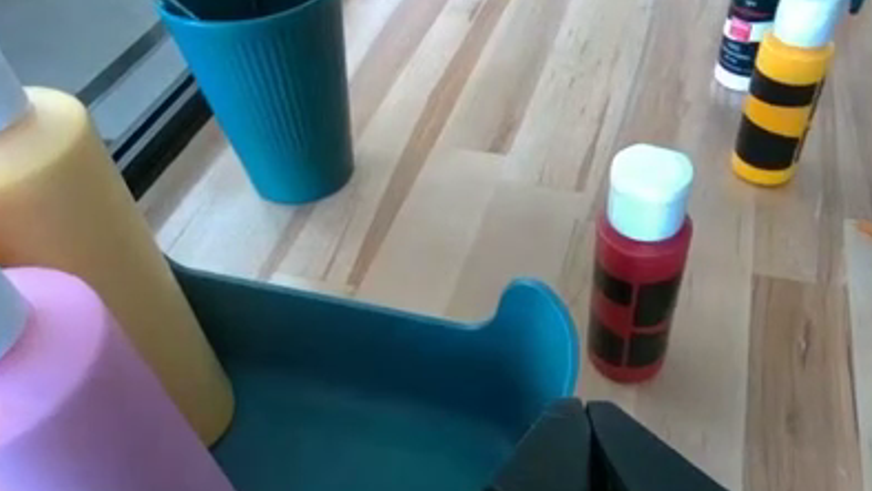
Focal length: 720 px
Prompt: For my depth test, please say which of the teal cup and the small red bottle @ (645, 226) is the farther object.
Response: The teal cup.

Prompt: The small red bottle @ (645, 226): how wide? A rough figure will do. Spell it out.
Response: Three centimetres.

Prompt: The pink squeeze bottle @ (1, 412) is how far from the camera? A rough figure will do. Spell it out.
Response: Thirteen centimetres.

Prompt: The pink squeeze bottle @ (1, 412) to the teal cup @ (262, 54), how far? A rough figure will do. Spell it out.
Response: Twenty-one centimetres.

